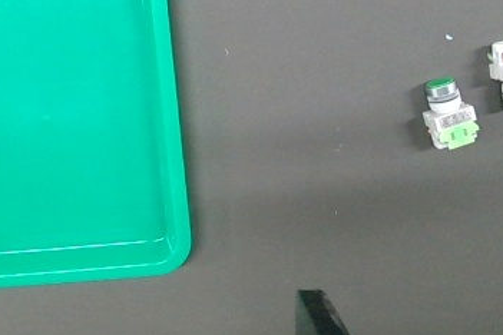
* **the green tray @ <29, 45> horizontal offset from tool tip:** Left: 12.7 cm.
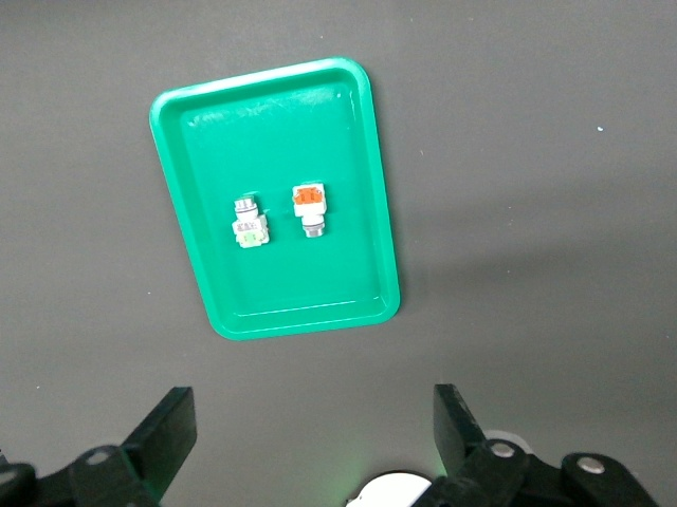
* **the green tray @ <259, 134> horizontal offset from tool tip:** Left: 9.2 cm.
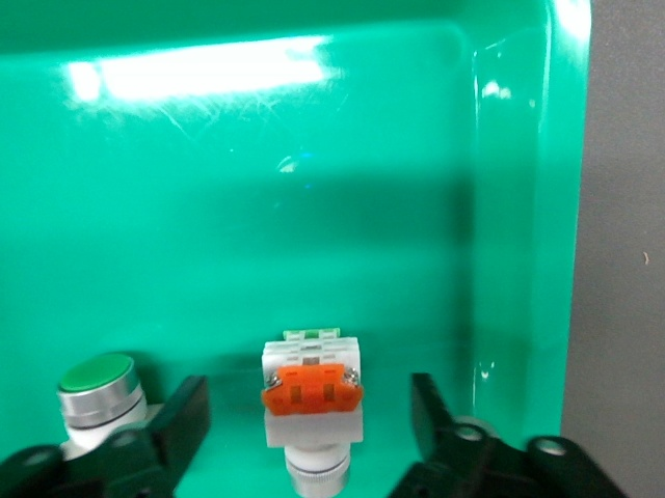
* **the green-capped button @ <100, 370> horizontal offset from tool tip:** Left: 8.3 cm.
